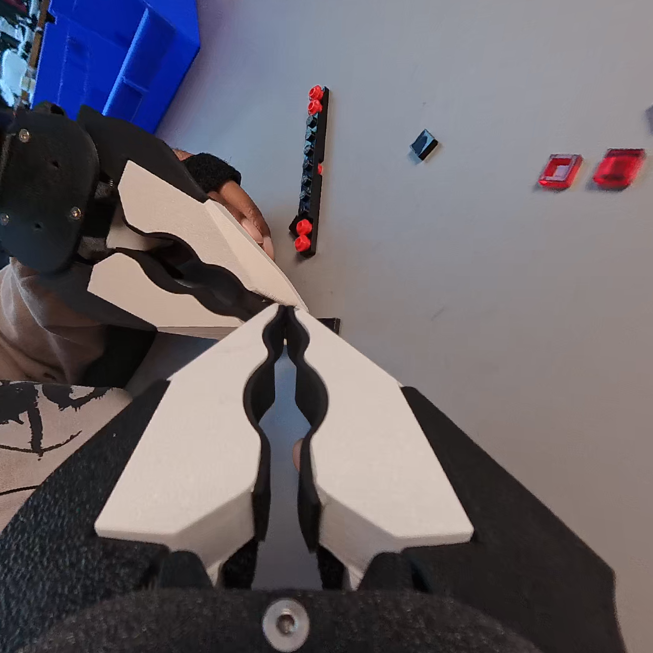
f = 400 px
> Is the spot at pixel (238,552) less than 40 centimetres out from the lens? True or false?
true
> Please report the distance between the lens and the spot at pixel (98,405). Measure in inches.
about 12.0 inches
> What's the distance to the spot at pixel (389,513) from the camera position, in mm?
about 66 millimetres
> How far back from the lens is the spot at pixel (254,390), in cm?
about 9.5 centimetres
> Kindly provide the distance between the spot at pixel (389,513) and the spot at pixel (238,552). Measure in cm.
about 14.2 centimetres
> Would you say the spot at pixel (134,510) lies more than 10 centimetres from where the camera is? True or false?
false
